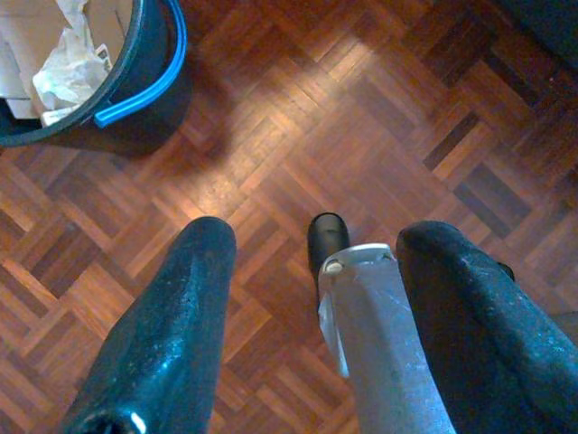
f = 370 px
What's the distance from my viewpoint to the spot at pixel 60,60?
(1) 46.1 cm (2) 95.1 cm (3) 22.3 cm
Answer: 1
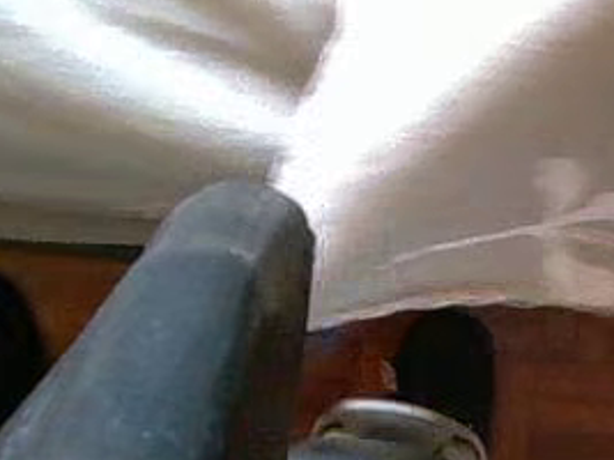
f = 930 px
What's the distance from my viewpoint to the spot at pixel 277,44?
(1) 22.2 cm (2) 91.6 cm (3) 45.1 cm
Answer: 1
